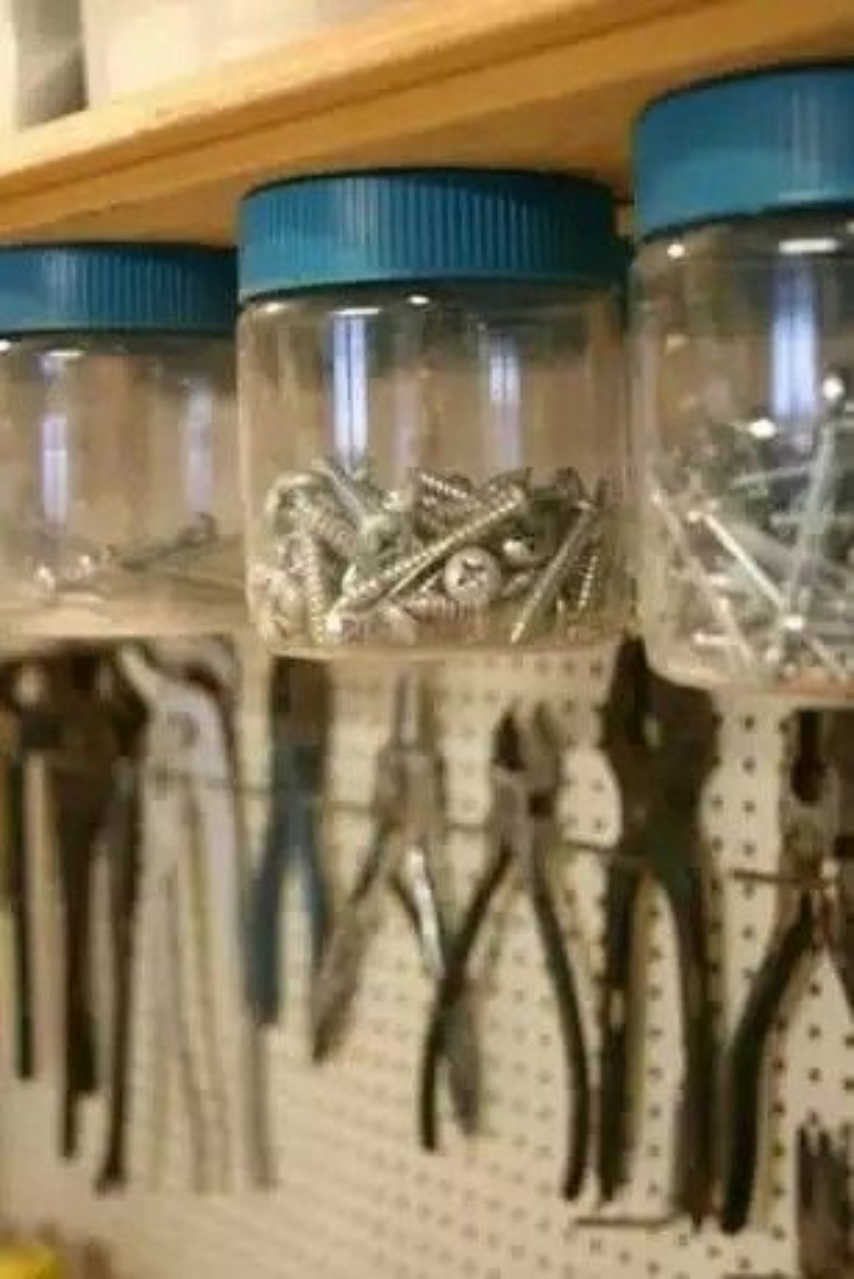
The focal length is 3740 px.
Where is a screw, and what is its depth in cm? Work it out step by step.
Position in the image: (702, 582)
Edge pixels: (655, 493), (749, 668)
Span in pixels = √((749 - 655)² + (668 - 493)²) = 199 px
Real span ≈ 4.4 cm
Distance = focal length × real span / span in pixels = 3740 × 4.4 / 199 = 82.7 cm
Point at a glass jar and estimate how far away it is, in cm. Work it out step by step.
Position in the image: (435, 410)
Edge pixels: (424, 170), (440, 649)
Span in pixels = √((440 - 424)² + (649 - 170)²) = 479 px
Real span ≈ 11.8 cm
Distance = focal length × real span / span in pixels = 3740 × 11.8 / 479 = 92.1 cm
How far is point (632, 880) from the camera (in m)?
1.096
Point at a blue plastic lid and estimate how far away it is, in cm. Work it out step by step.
Position in the image: (427, 229)
Edge pixels: (240, 234), (613, 223)
Span in pixels = √((613 - 240)² + (234 - 223)²) = 373 px
Real span ≈ 9.0 cm
Distance = focal length × real span / span in pixels = 3740 × 9.0 / 373 = 90.2 cm
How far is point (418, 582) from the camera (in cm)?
89.8
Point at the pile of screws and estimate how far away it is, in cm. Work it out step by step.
Position in the image: (432, 560)
Edge pixels: (251, 568), (618, 557)
Span in pixels = √((618 - 251)² + (568 - 557)²) = 367 px
Real span ≈ 8.9 cm
Distance = focal length × real span / span in pixels = 3740 × 8.9 / 367 = 90.7 cm
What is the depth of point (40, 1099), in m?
1.427
